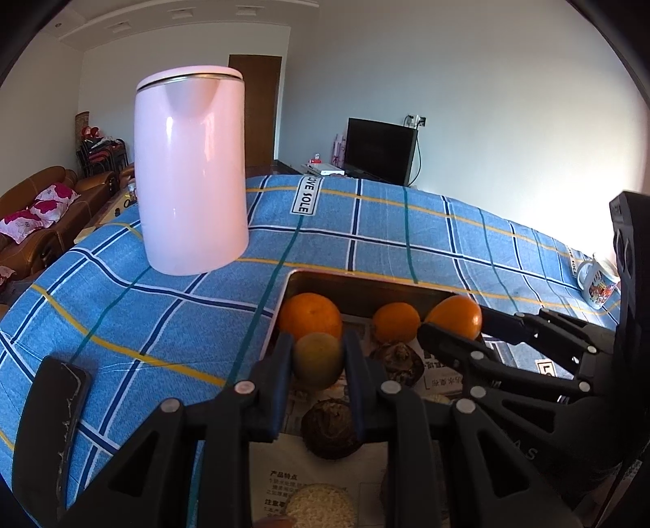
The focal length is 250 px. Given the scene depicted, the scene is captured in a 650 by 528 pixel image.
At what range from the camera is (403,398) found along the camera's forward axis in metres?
0.068

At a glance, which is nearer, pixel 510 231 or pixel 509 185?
pixel 510 231

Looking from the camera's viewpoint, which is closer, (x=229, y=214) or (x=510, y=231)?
(x=229, y=214)

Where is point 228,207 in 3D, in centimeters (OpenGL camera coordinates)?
(-9.5, 7.5, -24.5)

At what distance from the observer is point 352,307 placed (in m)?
0.211

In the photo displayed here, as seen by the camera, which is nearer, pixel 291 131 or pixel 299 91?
pixel 299 91

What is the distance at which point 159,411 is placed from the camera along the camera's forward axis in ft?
0.187

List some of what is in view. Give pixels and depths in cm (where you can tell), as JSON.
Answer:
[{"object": "metal tray", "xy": [366, 284], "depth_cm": 19.4}, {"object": "mug", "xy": [597, 284]}, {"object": "larger orange", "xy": [311, 317], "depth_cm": 16.7}, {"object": "yellow-green fruit", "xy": [318, 360], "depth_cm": 10.1}, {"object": "pink kettle", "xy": [191, 171], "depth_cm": 19.3}, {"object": "smaller orange", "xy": [396, 321], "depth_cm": 17.9}]

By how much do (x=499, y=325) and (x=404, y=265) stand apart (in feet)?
0.578

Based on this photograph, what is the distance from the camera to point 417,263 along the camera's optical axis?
0.308 meters

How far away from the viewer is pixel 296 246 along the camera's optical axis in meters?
0.309

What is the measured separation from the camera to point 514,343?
121 millimetres

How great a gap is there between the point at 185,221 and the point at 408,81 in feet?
6.417

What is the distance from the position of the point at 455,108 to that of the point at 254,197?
4.964ft

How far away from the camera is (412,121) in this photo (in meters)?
1.394

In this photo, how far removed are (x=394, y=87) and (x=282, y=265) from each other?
200.0 centimetres

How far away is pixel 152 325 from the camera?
0.178 m

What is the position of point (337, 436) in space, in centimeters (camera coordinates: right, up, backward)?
(1.0, -8.4, -11.2)
